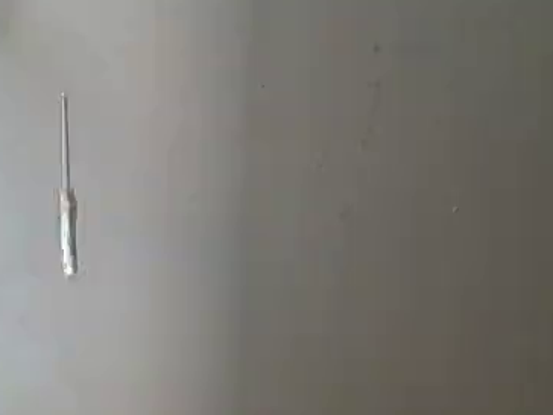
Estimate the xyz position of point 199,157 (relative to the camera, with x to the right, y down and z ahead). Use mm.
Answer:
(-81, -52, 620)

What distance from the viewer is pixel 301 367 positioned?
62.0 cm

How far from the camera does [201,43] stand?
0.617 metres

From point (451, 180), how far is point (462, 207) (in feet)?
0.099

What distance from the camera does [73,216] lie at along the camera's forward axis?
0.625m

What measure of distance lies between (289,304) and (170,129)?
222 millimetres

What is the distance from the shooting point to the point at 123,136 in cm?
62.2

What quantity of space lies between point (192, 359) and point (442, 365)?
0.869 ft

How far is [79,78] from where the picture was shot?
62.2 cm

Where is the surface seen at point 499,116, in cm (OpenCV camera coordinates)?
(22.4, -9.1, 60.9)

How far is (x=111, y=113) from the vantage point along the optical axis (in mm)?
622

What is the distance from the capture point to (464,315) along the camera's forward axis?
0.613 meters

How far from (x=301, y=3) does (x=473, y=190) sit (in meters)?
0.259

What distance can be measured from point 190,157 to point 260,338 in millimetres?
205

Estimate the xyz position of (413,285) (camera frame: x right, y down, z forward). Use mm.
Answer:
(142, 81, 615)

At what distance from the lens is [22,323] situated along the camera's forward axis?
629 millimetres

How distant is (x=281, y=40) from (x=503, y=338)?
38.3cm

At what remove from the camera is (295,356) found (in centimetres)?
62.0
